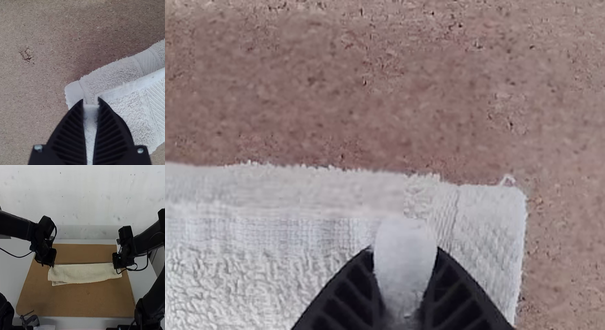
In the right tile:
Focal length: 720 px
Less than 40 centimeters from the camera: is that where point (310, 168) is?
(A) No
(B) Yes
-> B
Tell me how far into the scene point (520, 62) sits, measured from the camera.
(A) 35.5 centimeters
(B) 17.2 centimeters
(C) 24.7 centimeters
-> B
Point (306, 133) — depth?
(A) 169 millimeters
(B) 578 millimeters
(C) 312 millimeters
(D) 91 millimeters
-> A
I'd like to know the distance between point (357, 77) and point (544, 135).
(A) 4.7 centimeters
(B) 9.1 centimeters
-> A
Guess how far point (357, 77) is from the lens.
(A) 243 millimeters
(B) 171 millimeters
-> B
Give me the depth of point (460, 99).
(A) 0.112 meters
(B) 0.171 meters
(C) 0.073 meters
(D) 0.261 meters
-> B
